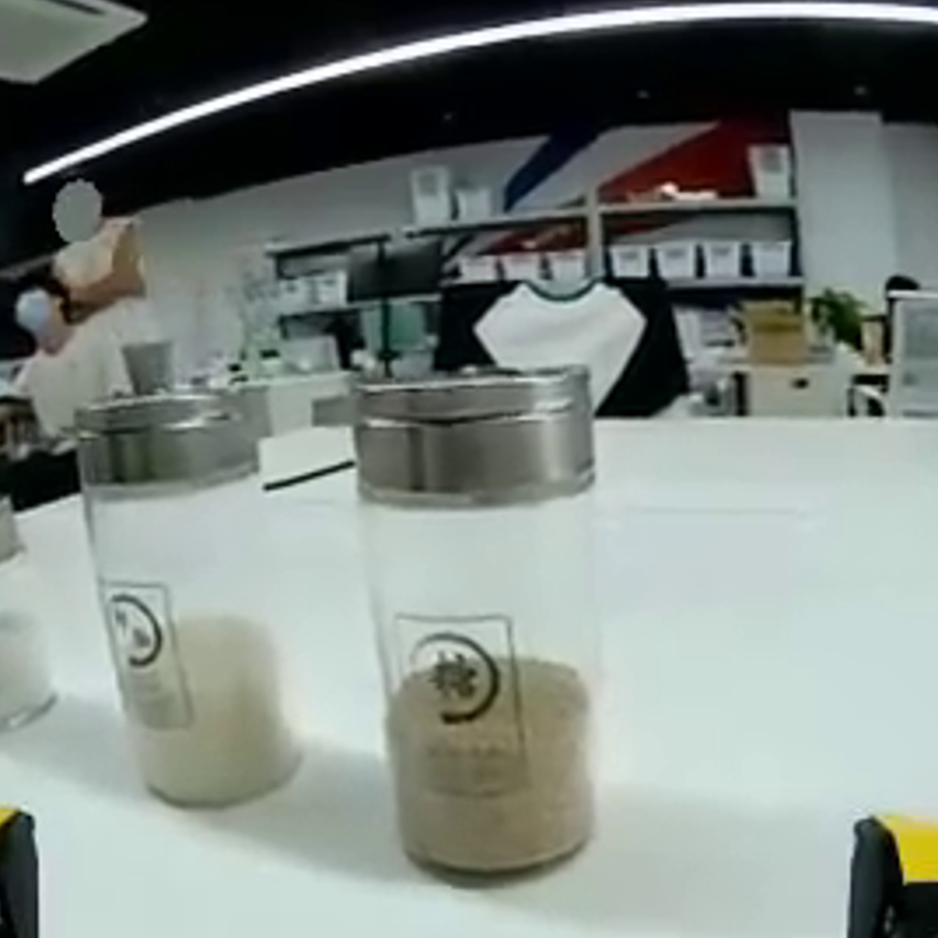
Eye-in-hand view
- How wide does the small jar at (470, 460) measure? Measure in inches. Return JSON.
- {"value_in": 1.9}
